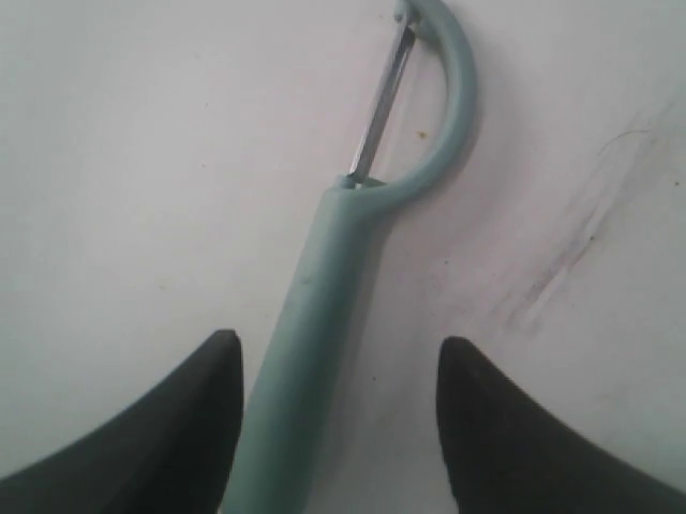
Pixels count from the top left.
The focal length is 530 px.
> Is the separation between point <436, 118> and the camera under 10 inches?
yes
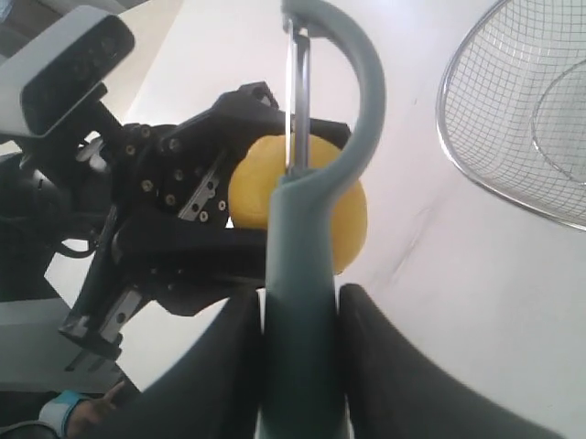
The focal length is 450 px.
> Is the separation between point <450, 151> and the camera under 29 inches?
yes
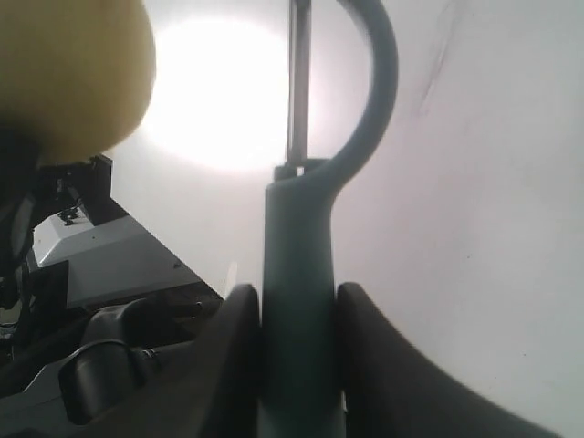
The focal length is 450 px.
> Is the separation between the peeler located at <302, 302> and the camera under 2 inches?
no
